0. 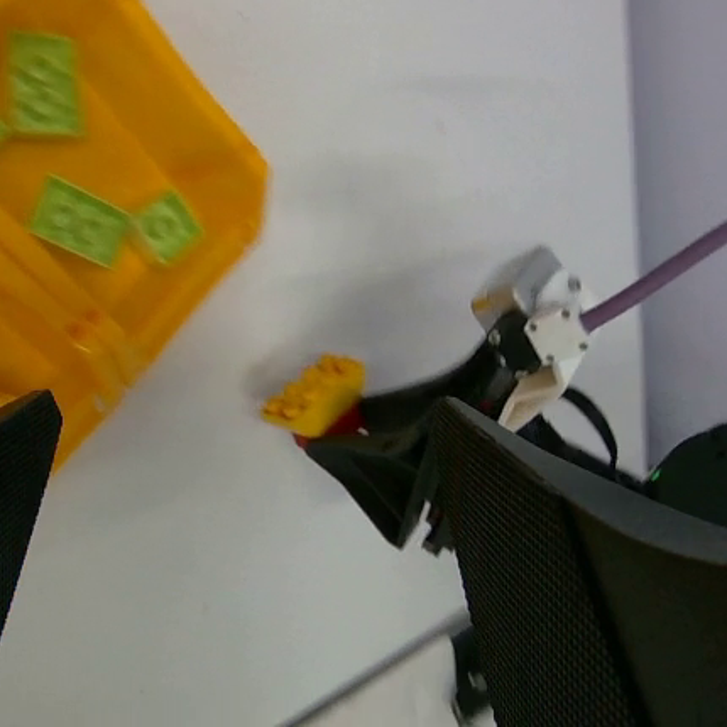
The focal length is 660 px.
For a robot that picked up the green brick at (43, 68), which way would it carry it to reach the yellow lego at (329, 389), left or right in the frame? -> right
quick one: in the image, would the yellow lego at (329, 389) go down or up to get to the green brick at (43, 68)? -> up
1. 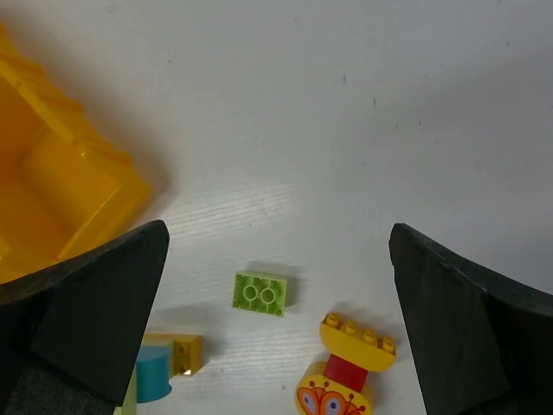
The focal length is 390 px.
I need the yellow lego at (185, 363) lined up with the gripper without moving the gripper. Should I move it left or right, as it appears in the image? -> right
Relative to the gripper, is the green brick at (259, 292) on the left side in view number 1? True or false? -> true
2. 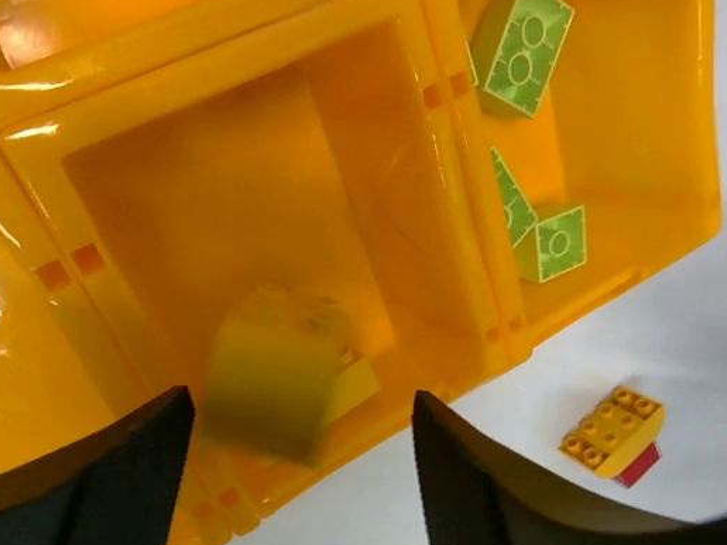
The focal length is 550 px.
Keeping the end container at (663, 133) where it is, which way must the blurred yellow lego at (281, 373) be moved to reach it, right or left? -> right
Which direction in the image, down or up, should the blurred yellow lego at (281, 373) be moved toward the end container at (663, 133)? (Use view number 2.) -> up
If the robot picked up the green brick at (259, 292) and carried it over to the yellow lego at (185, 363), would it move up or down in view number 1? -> down
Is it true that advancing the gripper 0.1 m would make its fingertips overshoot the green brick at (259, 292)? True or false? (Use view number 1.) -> true
